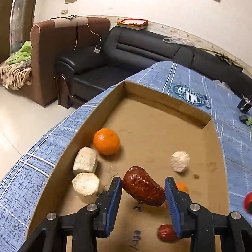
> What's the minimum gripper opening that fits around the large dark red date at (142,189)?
0.024 m
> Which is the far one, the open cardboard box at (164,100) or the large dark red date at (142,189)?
the open cardboard box
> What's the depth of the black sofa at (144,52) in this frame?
1.170 m
